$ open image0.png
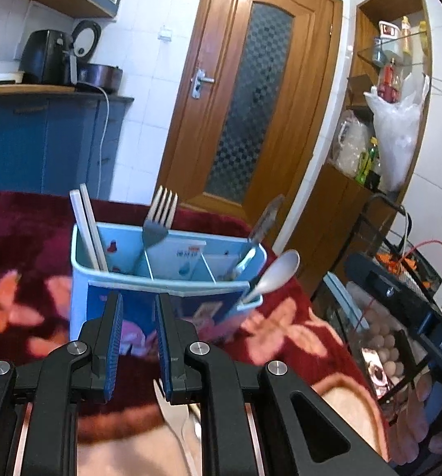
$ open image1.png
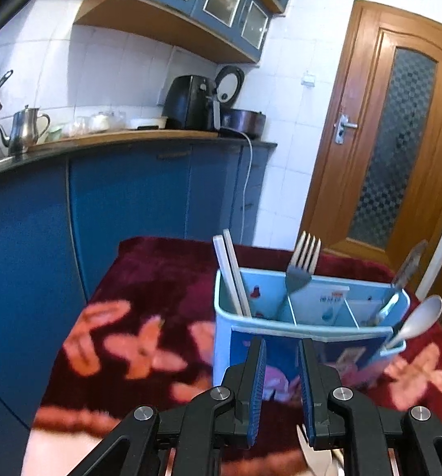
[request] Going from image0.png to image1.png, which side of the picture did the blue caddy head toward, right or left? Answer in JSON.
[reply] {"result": "right"}
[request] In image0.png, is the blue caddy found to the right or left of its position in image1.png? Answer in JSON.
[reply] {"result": "left"}
